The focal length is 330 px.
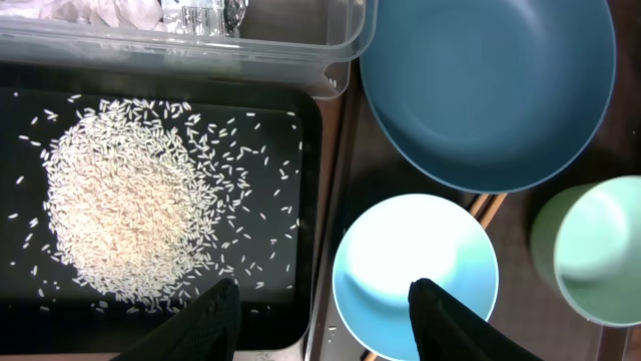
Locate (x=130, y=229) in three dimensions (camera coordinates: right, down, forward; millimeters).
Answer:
(-147, 37, 248)

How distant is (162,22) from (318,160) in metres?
0.145

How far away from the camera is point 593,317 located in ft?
0.916

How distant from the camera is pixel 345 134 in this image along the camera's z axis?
0.896 ft

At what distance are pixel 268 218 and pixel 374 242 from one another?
0.091m

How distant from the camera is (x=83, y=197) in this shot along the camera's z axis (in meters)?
0.243

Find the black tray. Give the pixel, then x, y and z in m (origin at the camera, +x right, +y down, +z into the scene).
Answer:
[299, 150], at (-0.019, -0.025, 0.268)

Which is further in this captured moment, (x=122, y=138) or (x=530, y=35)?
(x=530, y=35)

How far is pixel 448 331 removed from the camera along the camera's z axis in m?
0.069

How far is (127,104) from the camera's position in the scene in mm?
249

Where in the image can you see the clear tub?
[299, 55]

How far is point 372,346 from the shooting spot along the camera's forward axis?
0.238 metres

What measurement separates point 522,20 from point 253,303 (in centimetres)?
33.2

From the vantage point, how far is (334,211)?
0.900 feet

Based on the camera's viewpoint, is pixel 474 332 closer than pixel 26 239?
Yes

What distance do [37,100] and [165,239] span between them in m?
0.139

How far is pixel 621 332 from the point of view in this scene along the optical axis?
318 millimetres

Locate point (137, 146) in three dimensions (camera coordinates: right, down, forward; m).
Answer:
(-0.144, -0.027, 0.250)

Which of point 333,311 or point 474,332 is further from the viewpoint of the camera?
point 333,311
